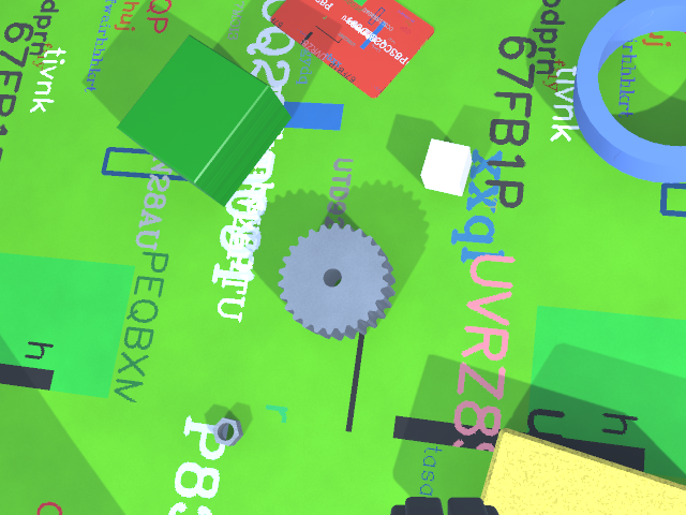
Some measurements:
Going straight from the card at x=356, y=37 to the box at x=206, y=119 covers 4.1 inches.
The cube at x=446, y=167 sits 14.8 inches from the camera.
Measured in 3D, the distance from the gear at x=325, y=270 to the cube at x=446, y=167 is 3.2 inches.
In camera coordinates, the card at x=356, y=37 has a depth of 16.9 inches.
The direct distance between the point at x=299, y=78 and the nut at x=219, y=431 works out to 8.0 inches.
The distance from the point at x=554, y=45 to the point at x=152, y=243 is 9.8 inches.
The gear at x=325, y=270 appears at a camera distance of 14.7 inches.
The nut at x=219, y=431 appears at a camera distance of 15.2 inches.
